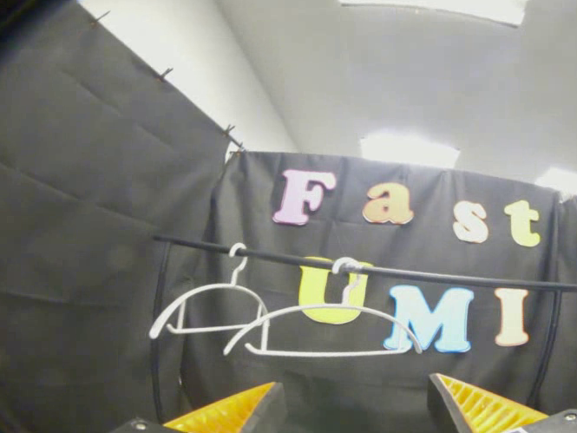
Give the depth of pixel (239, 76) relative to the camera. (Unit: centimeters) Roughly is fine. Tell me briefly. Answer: About 211 centimeters.
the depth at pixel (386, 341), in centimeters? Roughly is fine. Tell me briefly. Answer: Its depth is about 96 centimeters.
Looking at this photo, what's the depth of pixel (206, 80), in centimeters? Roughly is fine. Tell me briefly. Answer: 173 centimeters.
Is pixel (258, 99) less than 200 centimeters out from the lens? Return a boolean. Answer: False
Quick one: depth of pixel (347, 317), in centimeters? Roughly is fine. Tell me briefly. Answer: Pixel (347, 317) sits about 107 centimeters away.
